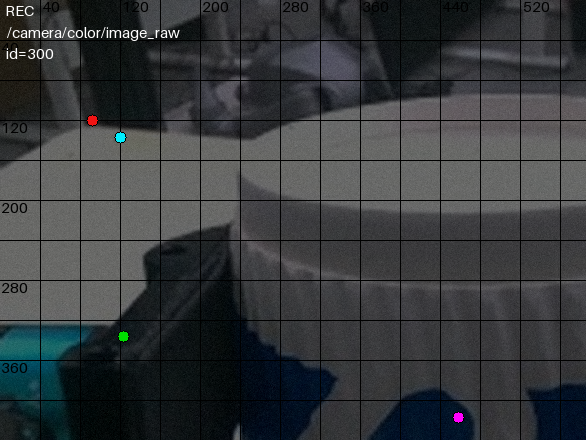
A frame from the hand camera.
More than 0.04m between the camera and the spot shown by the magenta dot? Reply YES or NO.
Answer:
YES
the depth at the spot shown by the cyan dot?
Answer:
Around 0.648m
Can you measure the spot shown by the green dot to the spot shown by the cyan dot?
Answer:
Around 0.587m
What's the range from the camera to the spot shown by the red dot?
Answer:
Around 2.358m
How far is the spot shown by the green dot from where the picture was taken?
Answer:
Around 0.078m
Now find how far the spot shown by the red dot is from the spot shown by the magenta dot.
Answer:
Around 2.382m
